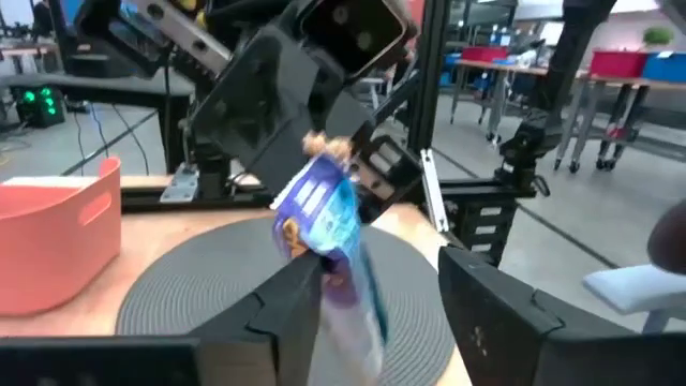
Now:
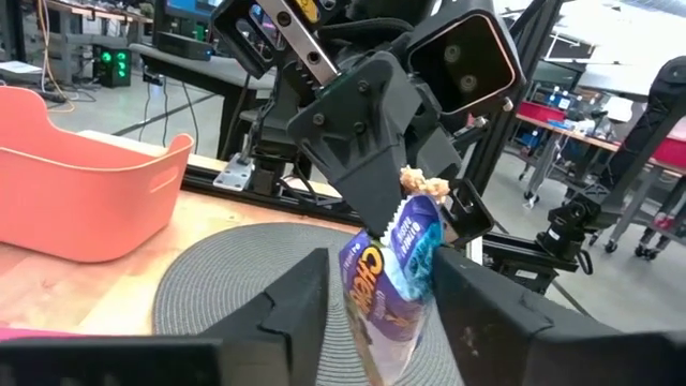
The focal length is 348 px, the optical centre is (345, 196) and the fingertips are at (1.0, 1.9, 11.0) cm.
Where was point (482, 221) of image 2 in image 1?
[410, 170]
